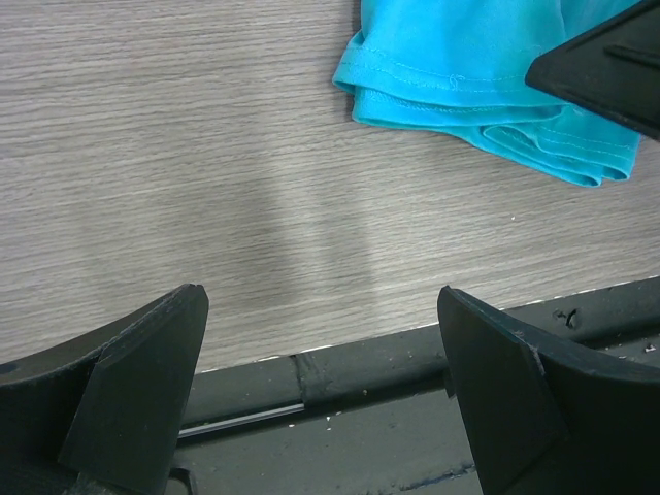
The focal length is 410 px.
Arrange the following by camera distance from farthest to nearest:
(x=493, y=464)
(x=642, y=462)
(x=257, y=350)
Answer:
1. (x=257, y=350)
2. (x=493, y=464)
3. (x=642, y=462)

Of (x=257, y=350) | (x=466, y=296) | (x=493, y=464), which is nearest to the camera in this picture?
(x=493, y=464)

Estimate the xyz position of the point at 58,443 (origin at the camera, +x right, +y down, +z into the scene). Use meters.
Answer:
(-0.047, 0.033, 0.068)

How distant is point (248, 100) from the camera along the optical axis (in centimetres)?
21.6

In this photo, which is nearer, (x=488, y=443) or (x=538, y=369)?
(x=538, y=369)

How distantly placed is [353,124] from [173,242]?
118 mm

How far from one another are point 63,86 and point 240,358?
0.167 m

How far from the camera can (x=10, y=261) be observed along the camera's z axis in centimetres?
20.2

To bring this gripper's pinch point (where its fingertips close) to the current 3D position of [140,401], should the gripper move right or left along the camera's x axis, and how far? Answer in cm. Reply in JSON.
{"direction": "left", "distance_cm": 4.3}

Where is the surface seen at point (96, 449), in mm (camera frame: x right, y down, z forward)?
(-47, 40, 80)

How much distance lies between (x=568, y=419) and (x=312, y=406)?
0.673ft

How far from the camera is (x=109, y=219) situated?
0.209 m

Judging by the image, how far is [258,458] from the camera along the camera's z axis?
238mm

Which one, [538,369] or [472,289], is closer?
[538,369]

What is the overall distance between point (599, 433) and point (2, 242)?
25.0 centimetres

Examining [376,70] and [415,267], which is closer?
[376,70]

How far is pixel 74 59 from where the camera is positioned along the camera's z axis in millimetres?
199

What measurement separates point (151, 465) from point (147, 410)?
0.015 meters

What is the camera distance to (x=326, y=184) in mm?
229

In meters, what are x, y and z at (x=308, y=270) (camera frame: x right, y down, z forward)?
(-0.013, 0.012, 0.232)

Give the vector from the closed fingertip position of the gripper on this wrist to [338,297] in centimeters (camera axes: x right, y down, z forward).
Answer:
(0.8, 1.0, 8.7)

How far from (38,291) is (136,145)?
90 mm

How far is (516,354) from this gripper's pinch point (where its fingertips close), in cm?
7.4

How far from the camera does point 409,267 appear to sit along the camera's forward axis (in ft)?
0.798

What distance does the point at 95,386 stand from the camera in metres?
0.079

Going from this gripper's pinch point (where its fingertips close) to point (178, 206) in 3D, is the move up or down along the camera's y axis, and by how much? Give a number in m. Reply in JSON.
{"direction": "up", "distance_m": 0.041}

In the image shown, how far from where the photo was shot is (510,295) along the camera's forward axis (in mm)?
258
